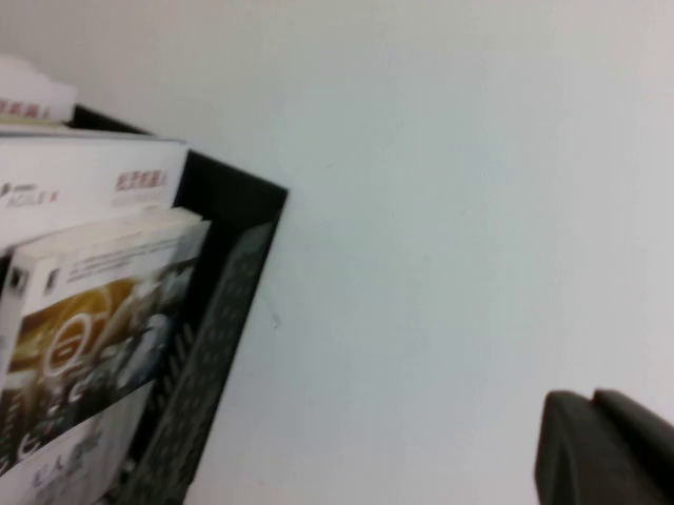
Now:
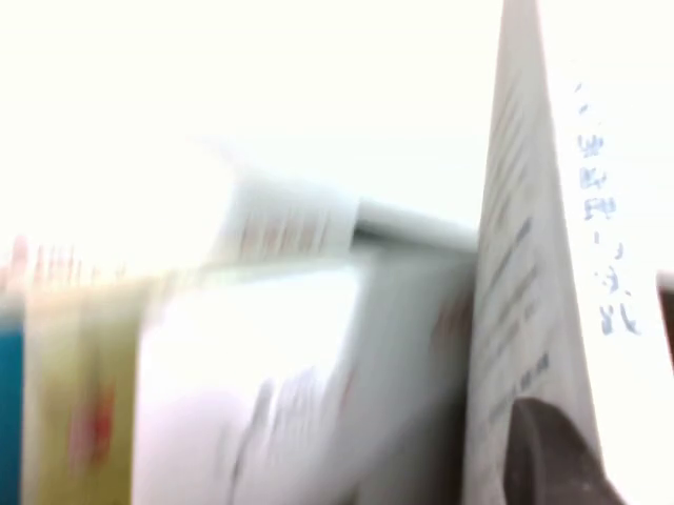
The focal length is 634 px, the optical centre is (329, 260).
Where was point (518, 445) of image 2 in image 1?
on the gripper
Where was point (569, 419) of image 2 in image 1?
on the gripper
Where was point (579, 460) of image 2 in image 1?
on the gripper
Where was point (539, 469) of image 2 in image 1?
on the gripper
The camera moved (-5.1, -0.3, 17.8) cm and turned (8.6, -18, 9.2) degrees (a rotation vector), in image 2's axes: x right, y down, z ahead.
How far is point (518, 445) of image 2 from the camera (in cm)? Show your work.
Match in image 1: it moves with the camera, so can't triangulate
Estimated depth ≈ 10.2 cm
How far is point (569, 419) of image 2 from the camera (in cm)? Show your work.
Match in image 1: it moves with the camera, so can't triangulate
Estimated depth ≈ 9.9 cm
